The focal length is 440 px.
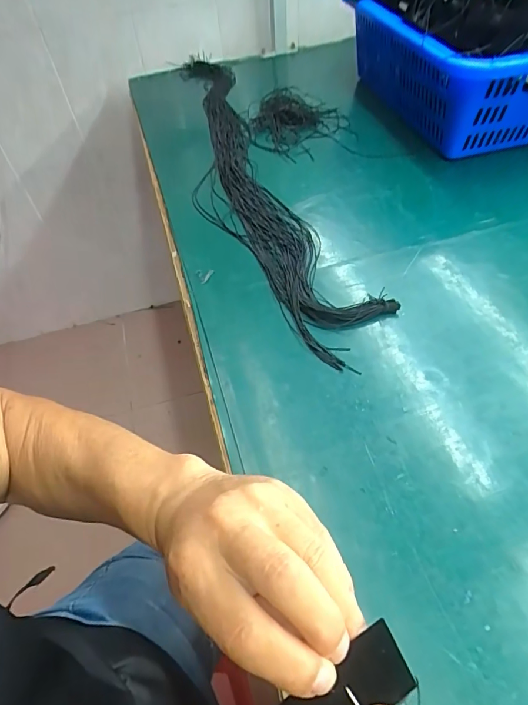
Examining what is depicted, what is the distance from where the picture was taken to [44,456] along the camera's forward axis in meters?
0.322

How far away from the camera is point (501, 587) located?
32.6 cm

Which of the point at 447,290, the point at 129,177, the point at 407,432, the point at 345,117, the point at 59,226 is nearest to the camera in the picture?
the point at 407,432

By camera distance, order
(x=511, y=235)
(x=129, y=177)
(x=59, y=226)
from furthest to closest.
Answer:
1. (x=59, y=226)
2. (x=129, y=177)
3. (x=511, y=235)

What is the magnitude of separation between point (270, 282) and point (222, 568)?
396 millimetres

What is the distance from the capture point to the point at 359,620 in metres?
0.210

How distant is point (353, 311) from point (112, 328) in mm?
1280

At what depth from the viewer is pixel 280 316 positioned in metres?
0.514

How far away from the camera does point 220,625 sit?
183mm

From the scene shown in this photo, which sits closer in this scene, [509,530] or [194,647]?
[509,530]

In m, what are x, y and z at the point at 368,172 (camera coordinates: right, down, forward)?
(0.168, -0.288, 0.697)

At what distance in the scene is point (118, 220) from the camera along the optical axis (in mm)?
1288

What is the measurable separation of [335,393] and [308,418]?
0.125 ft

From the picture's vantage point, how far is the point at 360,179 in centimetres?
68.5

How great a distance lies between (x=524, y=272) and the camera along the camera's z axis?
0.532 m

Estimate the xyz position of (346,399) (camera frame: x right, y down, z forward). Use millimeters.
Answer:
(82, 47, 436)

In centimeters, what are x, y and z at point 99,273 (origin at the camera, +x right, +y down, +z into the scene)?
(-57.1, -27.4, 151.0)

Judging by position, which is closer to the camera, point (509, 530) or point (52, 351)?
point (509, 530)

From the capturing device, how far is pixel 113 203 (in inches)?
48.34

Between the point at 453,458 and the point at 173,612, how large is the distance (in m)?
0.357

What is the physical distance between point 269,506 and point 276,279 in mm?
370

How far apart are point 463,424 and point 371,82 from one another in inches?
28.53

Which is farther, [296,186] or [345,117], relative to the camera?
[345,117]
